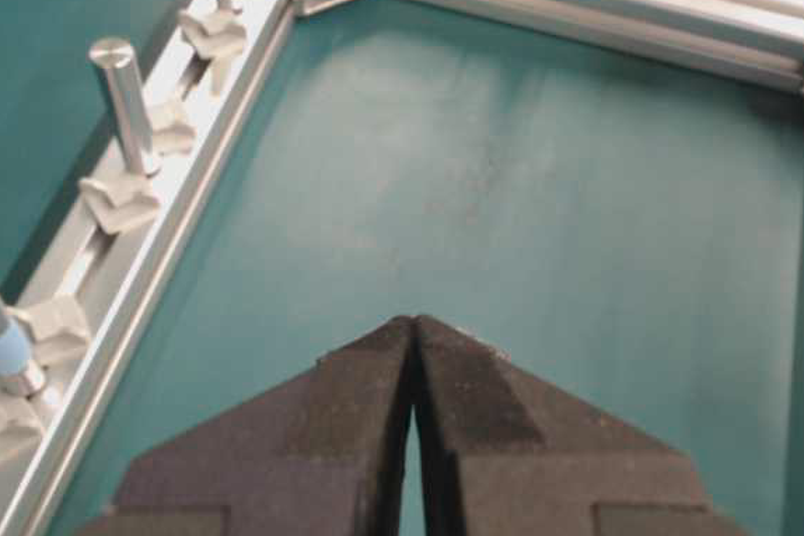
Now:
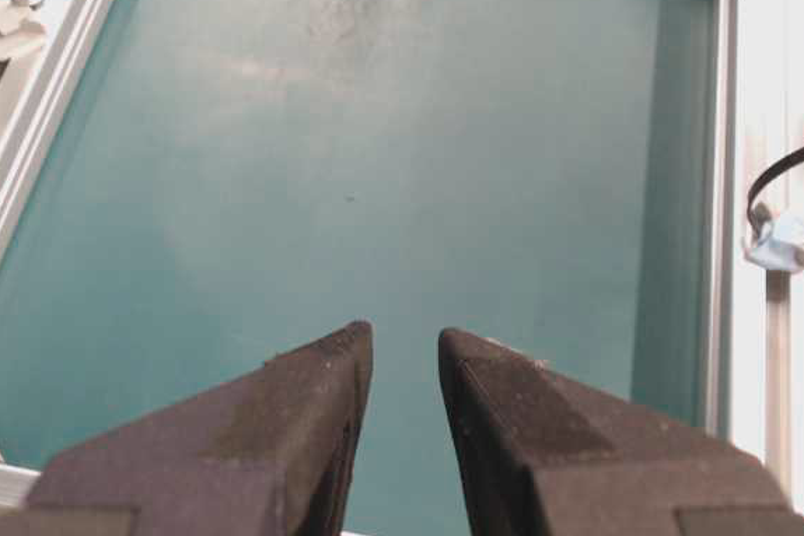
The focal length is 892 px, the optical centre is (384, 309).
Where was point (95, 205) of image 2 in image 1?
[194, 389]
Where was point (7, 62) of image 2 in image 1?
[116, 235]
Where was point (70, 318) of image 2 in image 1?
hidden
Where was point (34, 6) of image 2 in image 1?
[149, 175]
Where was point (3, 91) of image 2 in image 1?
[108, 268]
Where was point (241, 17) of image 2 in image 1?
[358, 187]
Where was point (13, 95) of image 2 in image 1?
[119, 272]
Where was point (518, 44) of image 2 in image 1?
[653, 233]
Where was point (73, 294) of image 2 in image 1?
hidden
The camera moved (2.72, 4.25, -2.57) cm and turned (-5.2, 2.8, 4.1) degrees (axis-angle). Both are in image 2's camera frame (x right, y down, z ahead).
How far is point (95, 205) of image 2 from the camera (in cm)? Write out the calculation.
Match in image 1: (194, 389)
Lens distortion: small
With the camera's turn undone = (194, 389) rotated by (5.2, -2.8, -4.1) degrees = (152, 323)
Shift in y = 323 - 205 = 118 px
Pixels from centre = 323 - 309 = 14 px
Depth = (focal length · move down - pixels from centre · move ahead) / shift = (892 · 4.25 - 14 · (-2.57)) / 118 = (3791 - (-35.98)) / 118 = 3826.98 / 118 = 32.4 cm
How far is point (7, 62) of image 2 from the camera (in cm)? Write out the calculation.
Match in image 1: (116, 235)
Lens distortion: small
With the camera's turn undone = (116, 235) rotated by (5.2, -2.8, -4.1) degrees = (57, 172)
Shift in y = 172 - 62 = 110 px
Pixels from centre = 172 - 309 = -137 px
Depth = (focal length · move down - pixels from centre · move ahead) / shift = (892 · 4.25 - (-137) · (-2.57)) / 110 = (3791 - 352.09) / 110 = 3438.91 / 110 = 31.3 cm
